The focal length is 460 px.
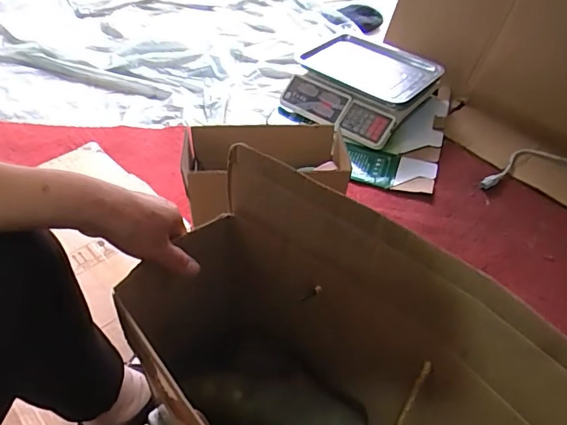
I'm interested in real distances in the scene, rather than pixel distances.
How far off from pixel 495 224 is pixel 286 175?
31.37 inches

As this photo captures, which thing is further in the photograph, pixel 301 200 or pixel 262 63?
pixel 262 63

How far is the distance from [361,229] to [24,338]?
33.8 cm

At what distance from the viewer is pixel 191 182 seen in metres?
0.729

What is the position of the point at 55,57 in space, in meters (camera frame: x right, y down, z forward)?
(-0.712, -0.484, 1.426)

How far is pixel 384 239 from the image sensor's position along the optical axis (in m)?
0.352

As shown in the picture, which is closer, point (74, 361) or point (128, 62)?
point (74, 361)

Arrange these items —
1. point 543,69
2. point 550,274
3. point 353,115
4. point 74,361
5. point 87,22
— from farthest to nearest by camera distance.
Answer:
point 87,22 → point 543,69 → point 353,115 → point 550,274 → point 74,361

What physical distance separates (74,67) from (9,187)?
1.278m

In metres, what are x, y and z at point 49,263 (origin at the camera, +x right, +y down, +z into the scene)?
(-0.212, 0.046, 0.414)

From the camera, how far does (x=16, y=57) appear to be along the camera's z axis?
1.452 metres

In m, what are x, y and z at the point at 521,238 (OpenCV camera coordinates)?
(0.513, 0.055, 0.981)

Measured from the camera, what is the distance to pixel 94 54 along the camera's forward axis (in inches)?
59.78

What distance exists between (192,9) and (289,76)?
601 mm

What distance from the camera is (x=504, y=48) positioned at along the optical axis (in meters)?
1.254

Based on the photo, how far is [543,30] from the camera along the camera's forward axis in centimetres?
125.1

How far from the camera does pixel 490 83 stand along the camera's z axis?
4.333 feet

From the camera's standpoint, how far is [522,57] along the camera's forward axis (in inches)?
50.45

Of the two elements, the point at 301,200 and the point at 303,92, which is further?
the point at 303,92

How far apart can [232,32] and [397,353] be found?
151.1 centimetres

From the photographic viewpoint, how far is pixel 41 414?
26.23 inches

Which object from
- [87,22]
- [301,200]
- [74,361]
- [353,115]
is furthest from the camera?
[87,22]

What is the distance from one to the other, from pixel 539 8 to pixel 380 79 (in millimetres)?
438
